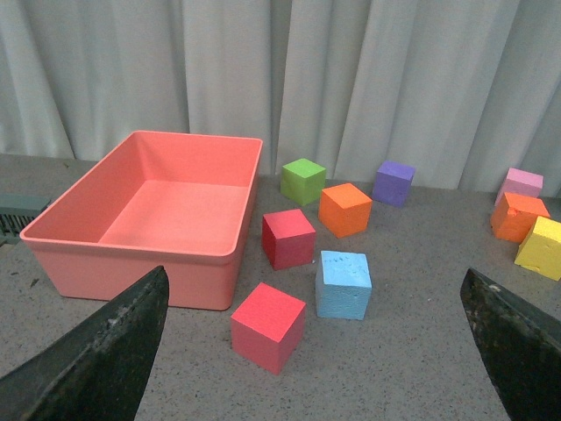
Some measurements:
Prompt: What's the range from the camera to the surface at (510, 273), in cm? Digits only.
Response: 52.9

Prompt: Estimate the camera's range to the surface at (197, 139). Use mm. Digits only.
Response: 634

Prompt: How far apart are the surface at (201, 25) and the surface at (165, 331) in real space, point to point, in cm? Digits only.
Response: 48.8

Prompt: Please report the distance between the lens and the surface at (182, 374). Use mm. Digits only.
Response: 361

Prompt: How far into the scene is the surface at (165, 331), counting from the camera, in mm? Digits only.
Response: 403

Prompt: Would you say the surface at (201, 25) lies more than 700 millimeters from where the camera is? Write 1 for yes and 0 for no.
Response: 0

